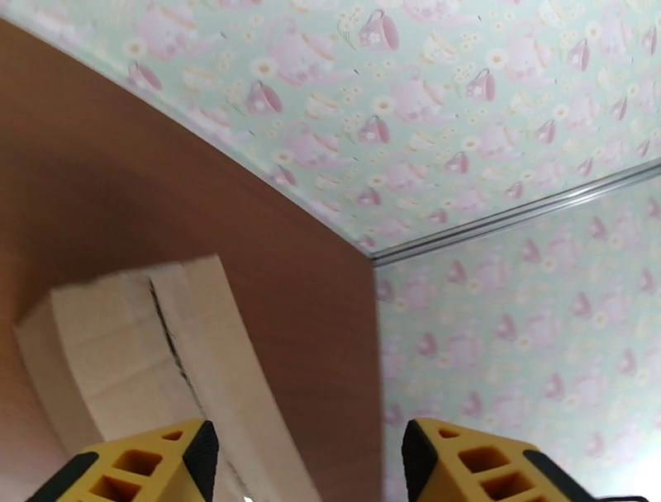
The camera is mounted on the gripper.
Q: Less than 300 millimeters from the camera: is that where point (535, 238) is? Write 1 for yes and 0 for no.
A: 0
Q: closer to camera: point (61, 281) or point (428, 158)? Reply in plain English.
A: Point (61, 281) is closest.
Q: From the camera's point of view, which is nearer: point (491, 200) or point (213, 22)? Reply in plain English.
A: The closer one is point (213, 22).
